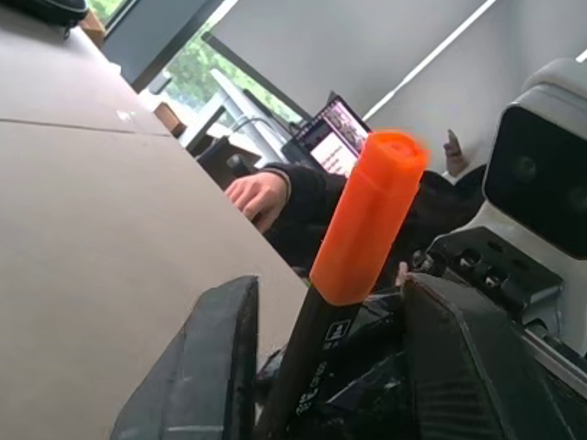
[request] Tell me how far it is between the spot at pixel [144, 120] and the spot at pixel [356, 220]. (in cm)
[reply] 60.7
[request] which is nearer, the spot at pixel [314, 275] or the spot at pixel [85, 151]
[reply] spot at pixel [314, 275]
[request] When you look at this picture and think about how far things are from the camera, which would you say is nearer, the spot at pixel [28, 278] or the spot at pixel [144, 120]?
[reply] spot at pixel [28, 278]
